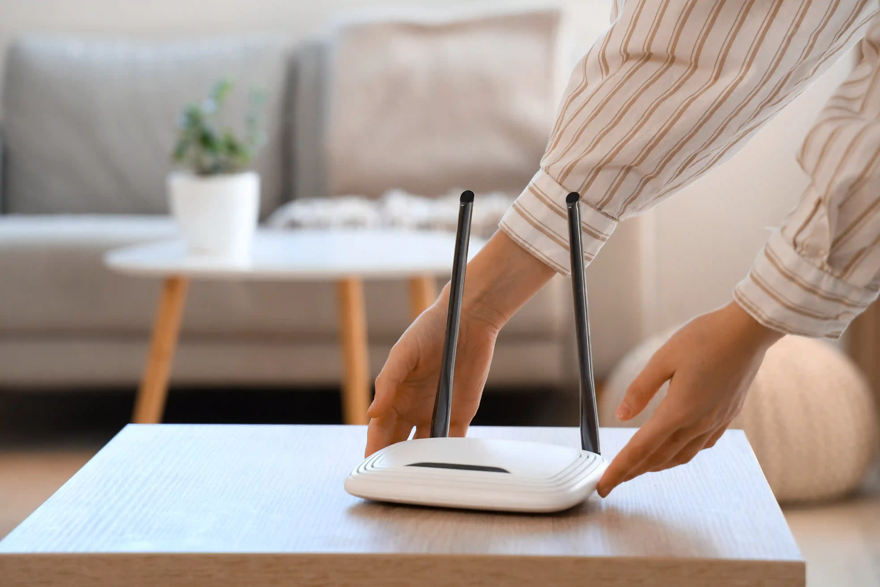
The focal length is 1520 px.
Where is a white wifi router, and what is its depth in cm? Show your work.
Location: (482, 457)
Edges: (453, 507), (577, 195)
Apparent size = √((577 - 453)² + (507 - 195)²) = 336 px
True size ≈ 26.5 cm
Depth = focal length × true size / apparent size = 1520 × 26.5 / 336 = 119.9 cm
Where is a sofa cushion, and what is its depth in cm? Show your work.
Location: (442, 101)
Edges: (327, 133), (558, 68)
Apparent size = √((558 - 327)² + (133 - 68)²) = 240 px
True size ≈ 41.5 cm
Depth = focal length × true size / apparent size = 1520 × 41.5 / 240 = 262.8 cm
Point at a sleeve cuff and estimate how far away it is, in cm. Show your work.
Location: (553, 223)
Edges: (511, 206), (603, 244)
Apparent size = √((603 - 511)² + (244 - 206)²) = 100 px
True size ≈ 8.3 cm
Depth = focal length × true size / apparent size = 1520 × 8.3 / 100 = 126.2 cm
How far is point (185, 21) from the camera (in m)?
3.006
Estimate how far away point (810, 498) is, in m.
2.012
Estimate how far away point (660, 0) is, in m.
1.235
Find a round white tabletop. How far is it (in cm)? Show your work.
Location: (291, 267)
Edges: (157, 312), (484, 243)
Apparent size = √((484 - 157)² + (312 - 243)²) = 334 px
True size ≈ 45.0 cm
Depth = focal length × true size / apparent size = 1520 × 45.0 / 334 = 204.8 cm
